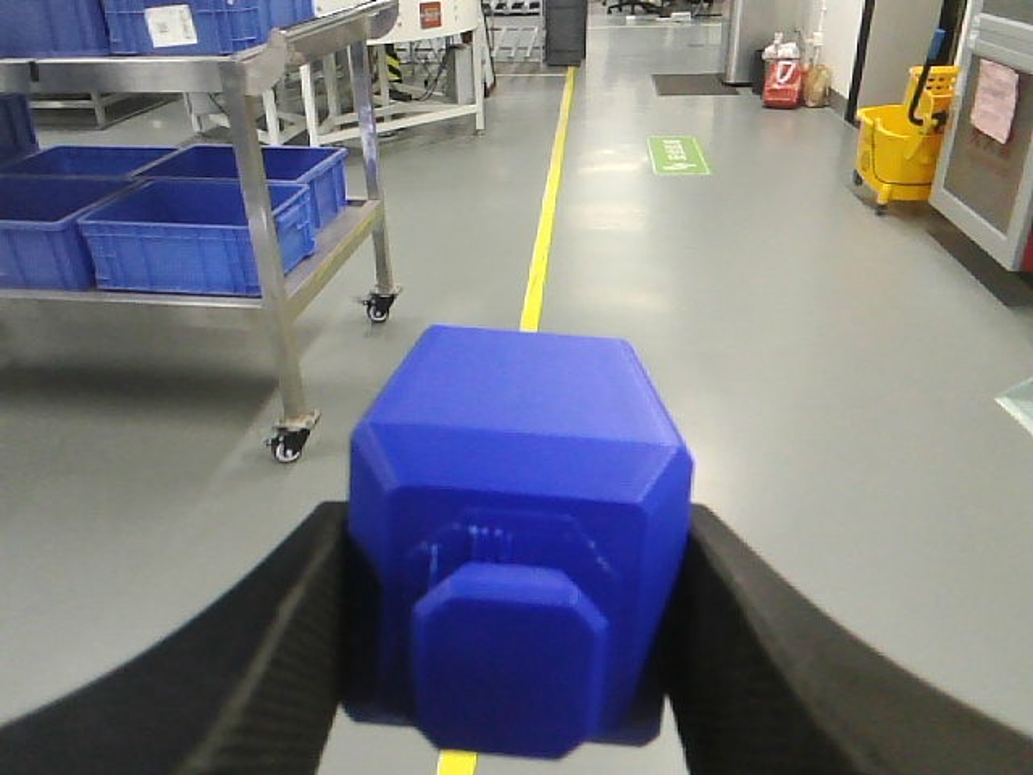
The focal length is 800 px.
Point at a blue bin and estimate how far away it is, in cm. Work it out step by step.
Location: (522, 460)
Edge pixels: (353, 533), (681, 554)
Span in pixels = sqrt((681 - 353)^2 + (554 - 533)^2) = 329 px
Actual span: about 4.4 cm
Distance = focal length * actual span / span in pixels = 800 * 4.4 / 329 = 10.7 cm
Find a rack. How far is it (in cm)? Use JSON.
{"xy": [246, 73], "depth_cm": 143.8}
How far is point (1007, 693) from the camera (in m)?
1.285
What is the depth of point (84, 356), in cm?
233.8
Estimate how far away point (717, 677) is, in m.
0.093
